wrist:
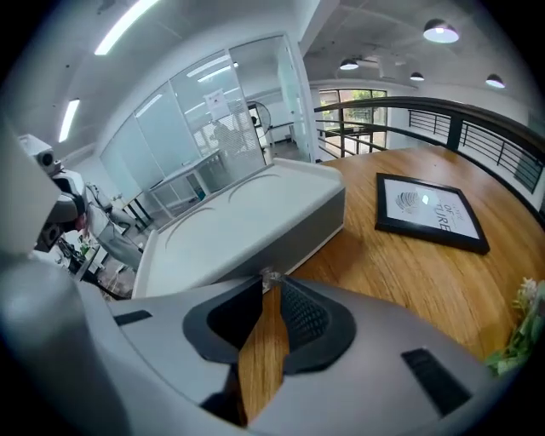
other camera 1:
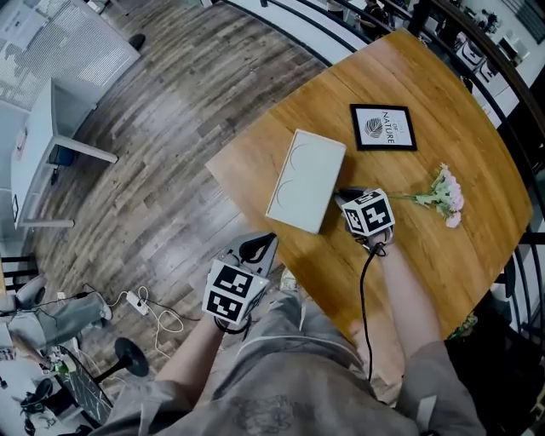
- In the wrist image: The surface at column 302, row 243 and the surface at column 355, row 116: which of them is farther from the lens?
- The surface at column 355, row 116.
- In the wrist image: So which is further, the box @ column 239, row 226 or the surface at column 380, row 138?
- The surface at column 380, row 138.
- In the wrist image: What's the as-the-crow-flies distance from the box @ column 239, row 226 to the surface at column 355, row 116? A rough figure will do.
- 22 ft.
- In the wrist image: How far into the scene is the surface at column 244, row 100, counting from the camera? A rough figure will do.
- 5 ft.
